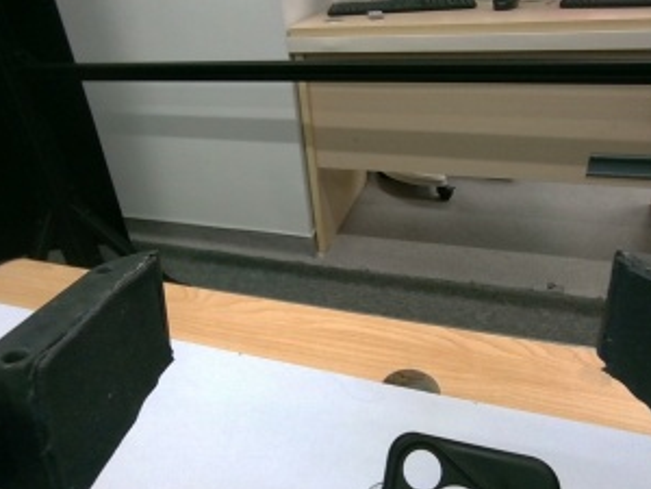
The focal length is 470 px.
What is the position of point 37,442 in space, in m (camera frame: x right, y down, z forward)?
(-0.037, 0.025, 0.062)

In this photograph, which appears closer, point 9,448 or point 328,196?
point 9,448

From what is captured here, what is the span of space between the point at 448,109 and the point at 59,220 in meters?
1.233

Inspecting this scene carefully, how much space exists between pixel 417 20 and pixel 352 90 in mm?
251

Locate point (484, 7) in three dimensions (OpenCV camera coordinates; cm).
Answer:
(45.2, -67.1, 130.4)

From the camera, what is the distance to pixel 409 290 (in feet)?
4.859

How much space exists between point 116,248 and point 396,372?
139.1 centimetres

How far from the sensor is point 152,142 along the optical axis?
1646 mm

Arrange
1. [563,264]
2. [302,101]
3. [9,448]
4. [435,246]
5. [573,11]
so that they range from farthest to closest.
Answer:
[435,246], [563,264], [302,101], [573,11], [9,448]

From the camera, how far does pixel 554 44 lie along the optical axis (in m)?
1.050

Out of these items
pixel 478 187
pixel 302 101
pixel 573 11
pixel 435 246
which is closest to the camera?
pixel 573 11

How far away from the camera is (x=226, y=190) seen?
1.651 metres

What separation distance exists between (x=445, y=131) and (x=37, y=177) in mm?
1218

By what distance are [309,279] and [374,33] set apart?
2.572ft

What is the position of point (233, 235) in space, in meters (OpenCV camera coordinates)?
(-0.341, -0.033, 1.767)

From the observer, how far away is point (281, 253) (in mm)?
1731

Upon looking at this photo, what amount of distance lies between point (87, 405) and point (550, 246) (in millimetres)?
1740

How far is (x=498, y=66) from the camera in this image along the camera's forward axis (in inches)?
34.45

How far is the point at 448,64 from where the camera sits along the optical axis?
0.908 meters

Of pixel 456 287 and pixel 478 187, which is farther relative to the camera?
pixel 478 187

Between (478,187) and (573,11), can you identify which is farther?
(478,187)

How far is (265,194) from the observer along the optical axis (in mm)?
1607

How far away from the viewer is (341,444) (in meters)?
0.334
